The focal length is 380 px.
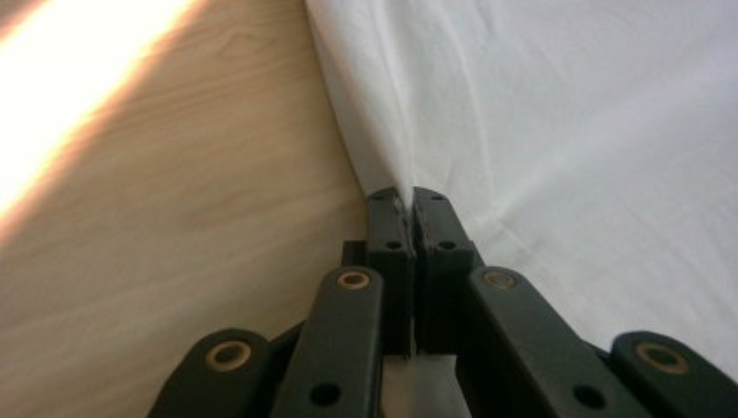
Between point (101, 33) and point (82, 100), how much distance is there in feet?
0.092

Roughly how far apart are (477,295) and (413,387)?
0.032m

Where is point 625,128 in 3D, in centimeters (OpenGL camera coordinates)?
(10.0, 3.2, -14.6)

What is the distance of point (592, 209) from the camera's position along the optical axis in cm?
13.0

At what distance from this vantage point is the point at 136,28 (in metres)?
0.130

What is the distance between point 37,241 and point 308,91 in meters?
0.088

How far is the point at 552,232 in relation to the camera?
11.0 centimetres

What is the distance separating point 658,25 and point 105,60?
23.1 centimetres

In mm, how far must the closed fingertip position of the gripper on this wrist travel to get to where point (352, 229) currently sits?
15

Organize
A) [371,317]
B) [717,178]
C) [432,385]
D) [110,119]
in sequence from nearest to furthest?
[371,317] → [432,385] → [110,119] → [717,178]

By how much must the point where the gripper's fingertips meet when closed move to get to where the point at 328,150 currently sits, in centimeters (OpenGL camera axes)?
(-2.3, 2.6, -0.6)

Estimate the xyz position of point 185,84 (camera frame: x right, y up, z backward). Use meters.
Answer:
(-0.061, 0.041, -0.124)

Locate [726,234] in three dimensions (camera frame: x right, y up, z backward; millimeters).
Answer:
(127, -9, -133)

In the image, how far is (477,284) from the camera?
0.226 feet

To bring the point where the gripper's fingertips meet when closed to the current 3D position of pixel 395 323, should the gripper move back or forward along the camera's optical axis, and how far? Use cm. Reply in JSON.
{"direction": "back", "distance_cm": 3.4}

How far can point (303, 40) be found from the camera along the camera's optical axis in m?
0.140

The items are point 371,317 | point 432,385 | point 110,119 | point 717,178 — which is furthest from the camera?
point 717,178

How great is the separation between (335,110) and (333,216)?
1.30 inches

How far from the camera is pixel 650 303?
0.389 ft

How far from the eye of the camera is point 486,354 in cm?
6.4

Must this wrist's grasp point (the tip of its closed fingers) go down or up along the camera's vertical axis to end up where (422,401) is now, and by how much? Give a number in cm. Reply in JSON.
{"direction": "down", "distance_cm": 3.6}

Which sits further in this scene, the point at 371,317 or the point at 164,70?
the point at 164,70

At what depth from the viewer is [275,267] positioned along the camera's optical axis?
0.106m

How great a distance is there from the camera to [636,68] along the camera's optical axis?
0.529 ft

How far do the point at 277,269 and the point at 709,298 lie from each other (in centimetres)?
13.8

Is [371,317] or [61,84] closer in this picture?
[371,317]

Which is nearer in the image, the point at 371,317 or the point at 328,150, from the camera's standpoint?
the point at 371,317
